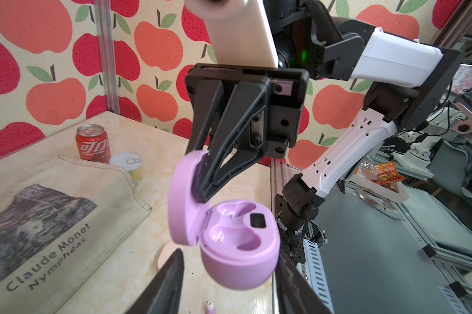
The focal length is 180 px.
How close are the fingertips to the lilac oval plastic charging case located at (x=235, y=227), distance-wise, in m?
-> 0.016 meters
